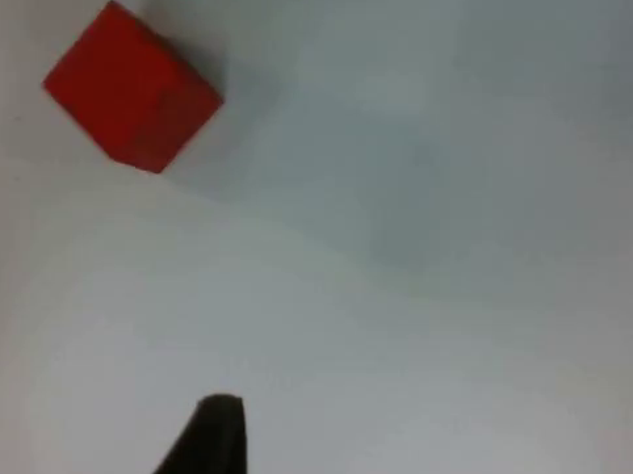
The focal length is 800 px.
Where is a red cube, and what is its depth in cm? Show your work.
Location: (131, 93)
Edge pixels: (77, 41), (183, 143)
Span in pixels = sqrt((183 - 77)**2 + (143 - 41)**2) = 147 px
Actual span ~ 6.4 cm
Depth = focal length * actual span / span in pixels = 800 * 6.4 / 147 = 34.8 cm
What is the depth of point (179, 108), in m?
0.345
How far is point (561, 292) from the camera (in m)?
0.331
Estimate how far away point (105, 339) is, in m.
0.384
